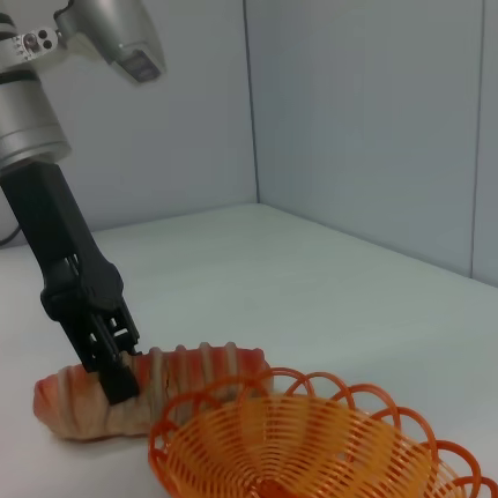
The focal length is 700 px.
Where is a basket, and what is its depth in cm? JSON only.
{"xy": [294, 473], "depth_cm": 36.8}
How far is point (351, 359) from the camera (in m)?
0.52
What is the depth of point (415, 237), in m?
0.74
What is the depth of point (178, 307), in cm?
64.3
